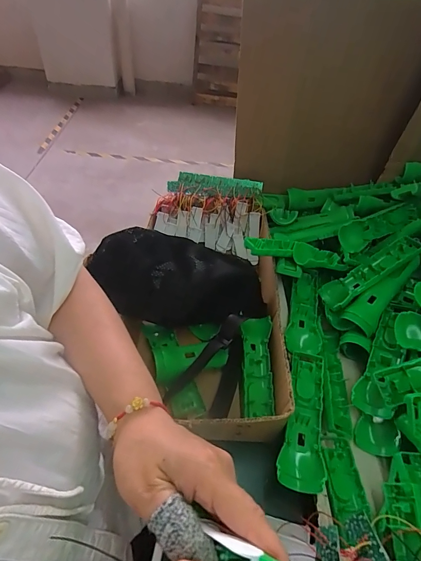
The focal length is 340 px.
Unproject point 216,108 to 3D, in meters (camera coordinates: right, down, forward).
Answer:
(0.037, -1.080, 2.027)

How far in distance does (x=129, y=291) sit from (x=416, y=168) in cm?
50.9

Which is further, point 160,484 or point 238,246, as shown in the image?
point 238,246

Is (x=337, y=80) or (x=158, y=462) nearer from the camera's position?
(x=158, y=462)

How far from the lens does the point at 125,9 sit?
1.234 meters

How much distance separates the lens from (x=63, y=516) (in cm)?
23.4

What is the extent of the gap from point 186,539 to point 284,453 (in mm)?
228

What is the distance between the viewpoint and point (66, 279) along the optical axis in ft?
0.990

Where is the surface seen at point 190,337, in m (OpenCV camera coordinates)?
(-0.031, 0.086, 0.533)

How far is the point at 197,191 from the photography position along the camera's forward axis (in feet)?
2.066

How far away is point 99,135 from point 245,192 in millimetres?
1394

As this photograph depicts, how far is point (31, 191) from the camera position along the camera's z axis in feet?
0.922

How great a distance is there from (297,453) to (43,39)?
176.7 cm

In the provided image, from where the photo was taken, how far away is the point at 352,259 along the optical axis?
1.710 ft

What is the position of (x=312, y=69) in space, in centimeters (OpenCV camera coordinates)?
(18.1, -37.5, 56.7)

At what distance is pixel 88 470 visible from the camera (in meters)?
0.266

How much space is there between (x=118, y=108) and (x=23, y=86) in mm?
464

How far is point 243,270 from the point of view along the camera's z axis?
1.726 feet

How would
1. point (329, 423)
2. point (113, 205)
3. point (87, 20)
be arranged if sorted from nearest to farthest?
point (329, 423), point (87, 20), point (113, 205)

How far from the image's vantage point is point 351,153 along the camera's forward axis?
30.34 inches

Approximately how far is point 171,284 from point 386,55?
494 mm

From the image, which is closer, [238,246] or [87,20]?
[238,246]

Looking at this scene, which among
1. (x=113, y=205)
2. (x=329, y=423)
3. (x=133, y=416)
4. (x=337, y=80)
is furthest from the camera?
(x=113, y=205)
